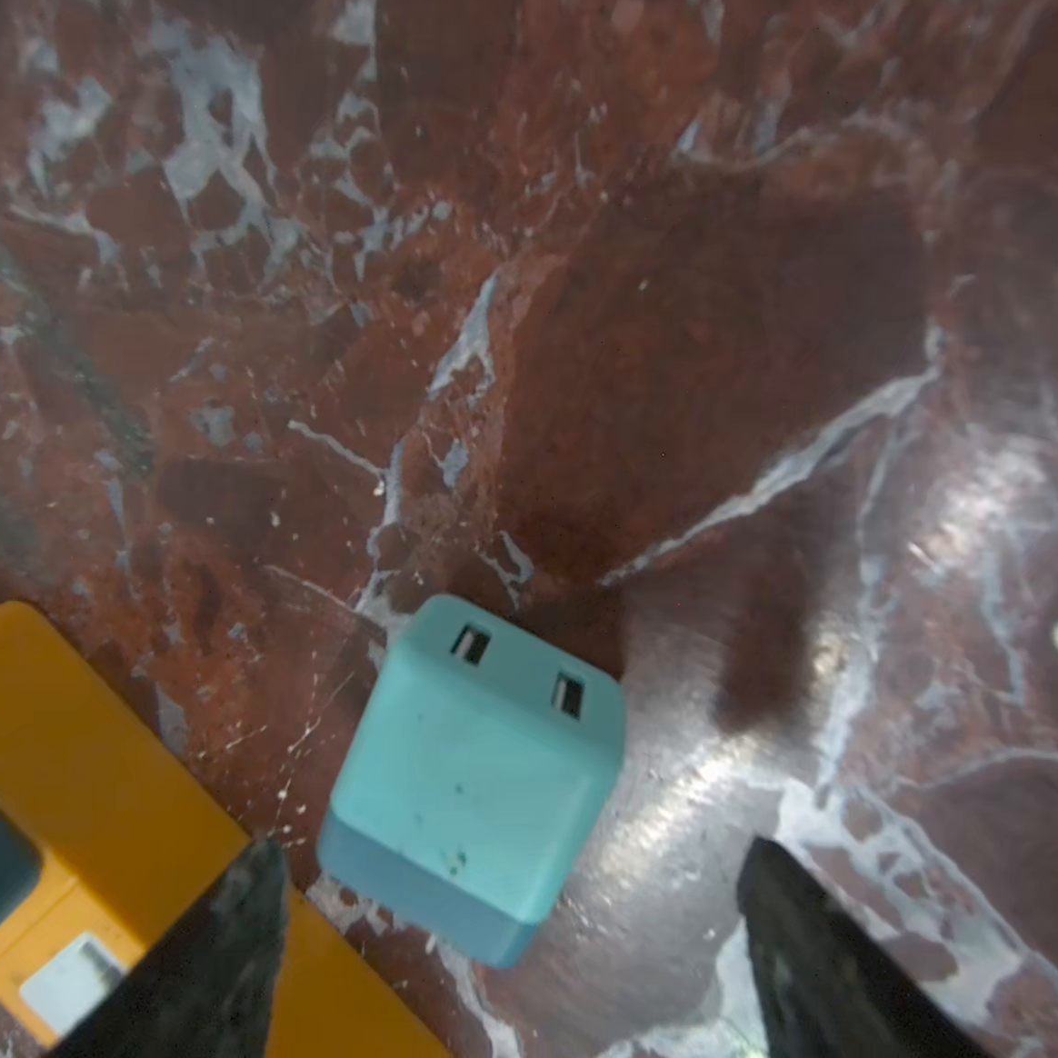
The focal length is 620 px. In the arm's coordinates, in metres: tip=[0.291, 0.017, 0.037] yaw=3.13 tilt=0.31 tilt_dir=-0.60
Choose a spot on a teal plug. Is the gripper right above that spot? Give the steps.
Teal plug: pixel (488, 745)
Going straight down, the gripper lands at: (502, 851)
Offset right in the image: about -0.003 m
Offset up in the image: about 0.017 m
Image right, in the arm's axes = (cos(yaw), sin(yaw)) = (cos(3.13), sin(3.13)) = (-1.000, 0.012)
Image up, in the arm's axes = (-sin(yaw), cos(yaw)) = (-0.012, -1.000)
Move = offset right * image right + offset up * image up = -0.003 * (-1.000, 0.012) + 0.017 * (-0.012, -1.000) = (0.003, -0.017) m
New position = tip + move = (0.291, 0.017) + (0.003, -0.017) = (0.294, 0.000) m
Length of the move = sqrt(0.003^2 + (-0.017)^2) = 0.017 m
Lined up (within 0.02 m)? 0.017 < 0.02, so yes
